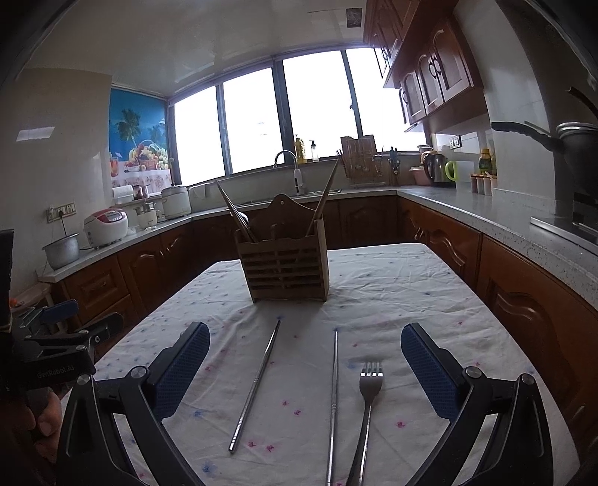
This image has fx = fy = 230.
<question>Depth reading at point 343,437, in m? Number only.</question>
<answer>0.130</answer>
<question>Distance of point 237,437 from the lens, in m? Number only.</question>
<answer>0.136</answer>
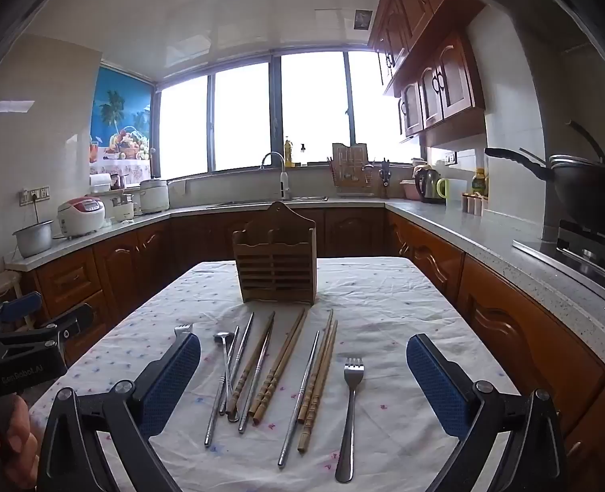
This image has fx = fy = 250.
<question>Depth reading at point 232,389, in m? Number only.</question>
<answer>0.208</answer>
<question>Distance of point 353,140 from the lens, in m? Number only.</question>
<answer>1.644</answer>
